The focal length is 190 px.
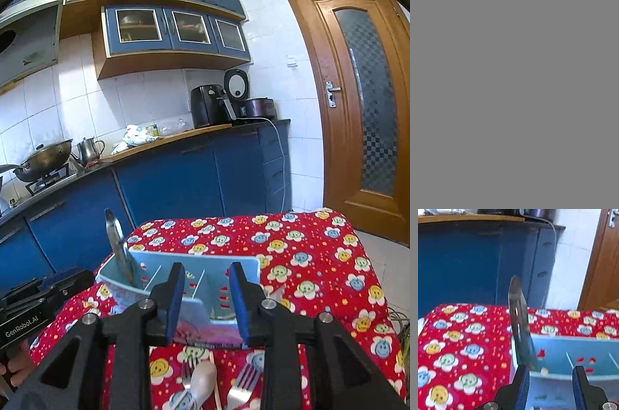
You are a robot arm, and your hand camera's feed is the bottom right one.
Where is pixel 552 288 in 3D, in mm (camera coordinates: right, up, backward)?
(296, 187, -1651)

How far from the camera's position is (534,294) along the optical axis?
1.425 metres

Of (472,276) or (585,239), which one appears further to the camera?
(585,239)

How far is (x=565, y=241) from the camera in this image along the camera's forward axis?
56.95 inches

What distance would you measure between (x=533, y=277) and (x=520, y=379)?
123.8cm

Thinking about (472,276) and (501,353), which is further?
(472,276)

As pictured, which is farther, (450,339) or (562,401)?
(450,339)

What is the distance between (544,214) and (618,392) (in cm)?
133.3

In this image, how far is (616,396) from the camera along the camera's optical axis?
0.167m

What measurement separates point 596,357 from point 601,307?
1.346 m

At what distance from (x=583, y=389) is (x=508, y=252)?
91.7 centimetres

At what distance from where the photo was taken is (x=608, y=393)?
16.2cm

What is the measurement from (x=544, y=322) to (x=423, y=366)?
10.96 inches

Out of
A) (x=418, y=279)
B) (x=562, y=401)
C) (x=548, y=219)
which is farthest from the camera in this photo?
(x=548, y=219)

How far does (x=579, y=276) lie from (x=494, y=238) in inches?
36.39

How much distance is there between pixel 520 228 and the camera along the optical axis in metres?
0.944

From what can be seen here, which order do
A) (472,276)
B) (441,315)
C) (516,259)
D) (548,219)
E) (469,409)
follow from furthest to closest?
1. (548,219)
2. (516,259)
3. (472,276)
4. (441,315)
5. (469,409)

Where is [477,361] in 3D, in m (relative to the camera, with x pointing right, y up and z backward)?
(-0.069, -0.085, -0.304)

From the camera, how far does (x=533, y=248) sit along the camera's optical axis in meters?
1.155

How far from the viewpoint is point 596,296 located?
1.426m

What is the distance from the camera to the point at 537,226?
1079 millimetres

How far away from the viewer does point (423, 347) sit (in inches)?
12.25

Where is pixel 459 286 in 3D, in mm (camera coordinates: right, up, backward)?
(-233, 90, -728)
